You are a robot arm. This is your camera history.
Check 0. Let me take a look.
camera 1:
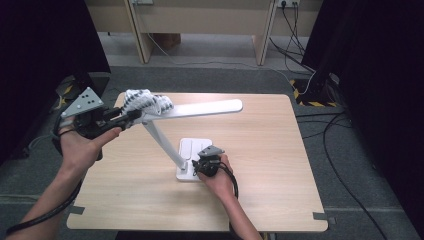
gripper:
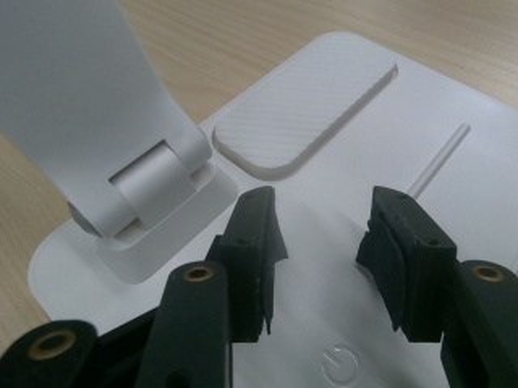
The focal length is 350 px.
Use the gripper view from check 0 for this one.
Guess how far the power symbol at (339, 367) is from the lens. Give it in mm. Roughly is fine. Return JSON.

{"value_mm": 91}

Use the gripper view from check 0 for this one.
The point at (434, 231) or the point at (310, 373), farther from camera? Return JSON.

{"value": "point at (310, 373)"}

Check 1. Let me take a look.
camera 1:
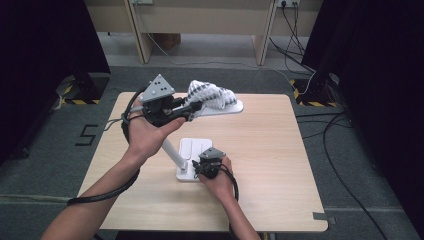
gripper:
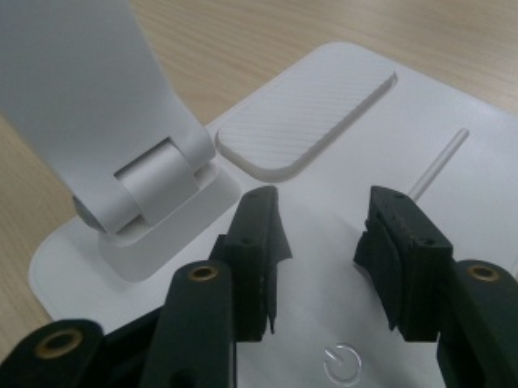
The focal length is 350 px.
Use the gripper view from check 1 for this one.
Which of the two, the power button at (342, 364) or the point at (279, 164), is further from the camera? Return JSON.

{"value": "point at (279, 164)"}

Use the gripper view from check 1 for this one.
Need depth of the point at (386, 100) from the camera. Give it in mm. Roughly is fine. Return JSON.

{"value_mm": 147}

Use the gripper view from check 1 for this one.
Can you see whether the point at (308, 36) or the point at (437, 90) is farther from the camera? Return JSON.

{"value": "point at (308, 36)"}

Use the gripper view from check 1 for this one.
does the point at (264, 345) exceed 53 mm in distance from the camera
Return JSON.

{"value": true}

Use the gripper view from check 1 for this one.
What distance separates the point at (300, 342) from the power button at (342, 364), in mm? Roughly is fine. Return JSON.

{"value_mm": 12}

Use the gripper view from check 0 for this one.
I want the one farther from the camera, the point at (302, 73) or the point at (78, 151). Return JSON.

{"value": "point at (302, 73)"}

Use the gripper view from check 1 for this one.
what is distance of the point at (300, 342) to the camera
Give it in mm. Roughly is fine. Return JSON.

{"value_mm": 95}

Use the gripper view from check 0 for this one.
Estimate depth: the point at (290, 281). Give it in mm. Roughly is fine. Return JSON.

{"value_mm": 105}

